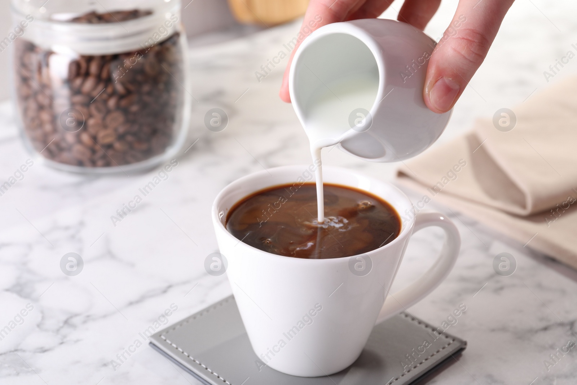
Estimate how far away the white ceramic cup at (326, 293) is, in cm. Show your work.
Endpoints: (216, 242), (460, 242)
Real size ≈ 10.8 cm
Apparent size = 460 − 216 = 244 px
Focal length ≈ 1140 px
Distance = focal length × real size ÷ apparent size = 1140 × 10.8 ÷ 244 = 50.5 cm
